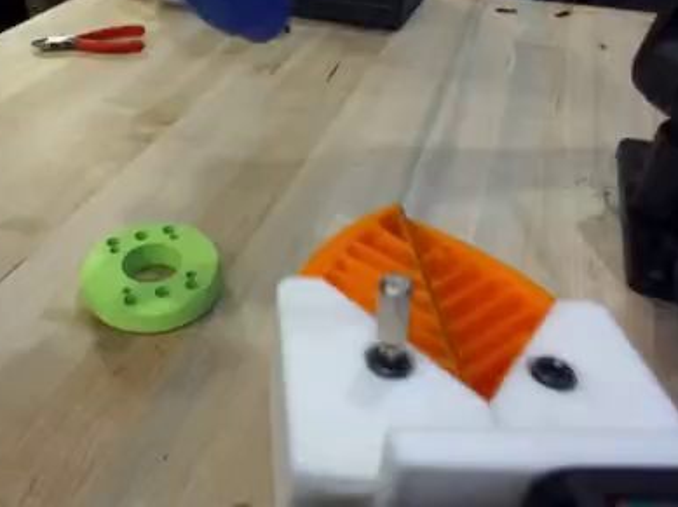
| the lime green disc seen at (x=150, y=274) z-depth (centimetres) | 42.0 |
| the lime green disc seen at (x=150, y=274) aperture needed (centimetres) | 8.8 |
